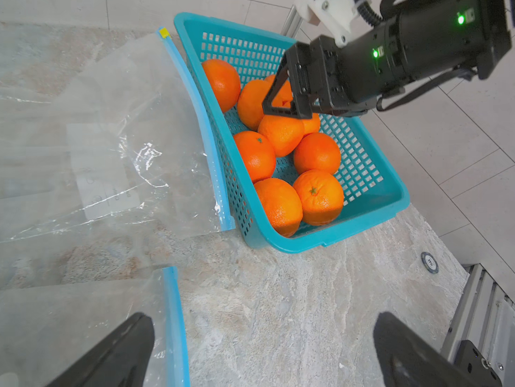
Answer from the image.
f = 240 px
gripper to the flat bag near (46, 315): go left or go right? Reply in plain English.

The lateral correction needed for the flat bag near (46, 315) is to the left.

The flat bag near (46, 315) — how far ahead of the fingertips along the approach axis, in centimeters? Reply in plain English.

The flat bag near (46, 315) lies ahead of the gripper tips, along the gripper axis, by 6.8 centimeters.

